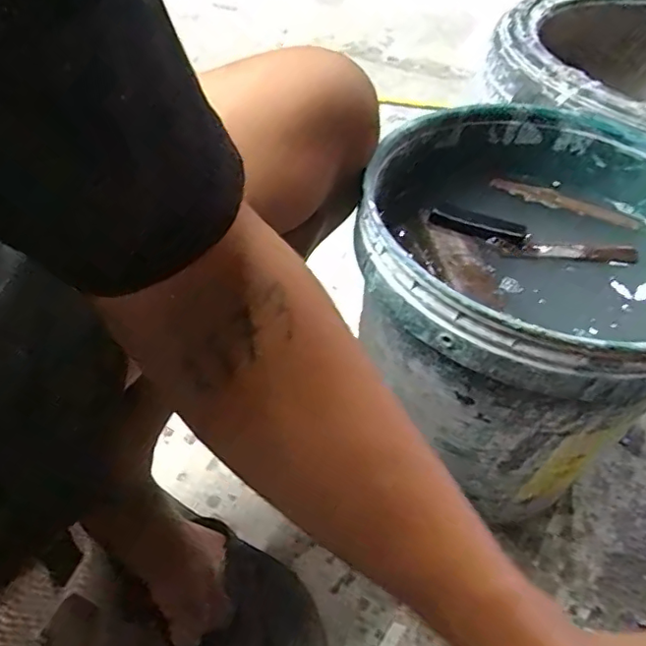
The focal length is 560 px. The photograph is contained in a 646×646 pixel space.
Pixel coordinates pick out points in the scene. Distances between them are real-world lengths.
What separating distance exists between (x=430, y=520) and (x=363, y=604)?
1.205 feet

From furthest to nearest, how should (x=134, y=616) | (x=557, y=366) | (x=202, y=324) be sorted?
(x=134, y=616), (x=557, y=366), (x=202, y=324)

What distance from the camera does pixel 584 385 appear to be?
0.364 metres

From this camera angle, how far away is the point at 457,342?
0.372 meters

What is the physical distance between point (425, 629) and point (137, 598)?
10.61 inches

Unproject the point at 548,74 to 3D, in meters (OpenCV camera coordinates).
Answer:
(0.304, -0.335, 0.764)

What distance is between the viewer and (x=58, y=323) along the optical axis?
0.336m

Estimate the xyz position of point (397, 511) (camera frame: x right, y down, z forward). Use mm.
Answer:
(30, 76, 223)

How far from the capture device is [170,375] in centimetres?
23.1

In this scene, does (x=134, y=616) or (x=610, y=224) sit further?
(x=610, y=224)

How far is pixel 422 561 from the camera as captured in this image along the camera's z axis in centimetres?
22.4

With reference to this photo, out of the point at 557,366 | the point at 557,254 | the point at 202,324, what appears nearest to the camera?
the point at 202,324

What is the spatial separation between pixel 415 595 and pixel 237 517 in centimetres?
38.7

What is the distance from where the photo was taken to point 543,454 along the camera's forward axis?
455 millimetres

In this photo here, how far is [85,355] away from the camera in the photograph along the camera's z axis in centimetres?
34.9

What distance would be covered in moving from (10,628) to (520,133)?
580 mm

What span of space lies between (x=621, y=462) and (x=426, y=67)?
1.050 meters

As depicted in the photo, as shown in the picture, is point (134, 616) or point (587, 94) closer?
point (134, 616)

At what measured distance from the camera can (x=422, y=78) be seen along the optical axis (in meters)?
1.358

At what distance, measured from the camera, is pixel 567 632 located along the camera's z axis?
229 millimetres

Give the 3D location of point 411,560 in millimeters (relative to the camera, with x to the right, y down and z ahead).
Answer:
(36, 97, 226)

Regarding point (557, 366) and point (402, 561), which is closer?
point (402, 561)

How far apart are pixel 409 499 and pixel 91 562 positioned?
1.118 ft
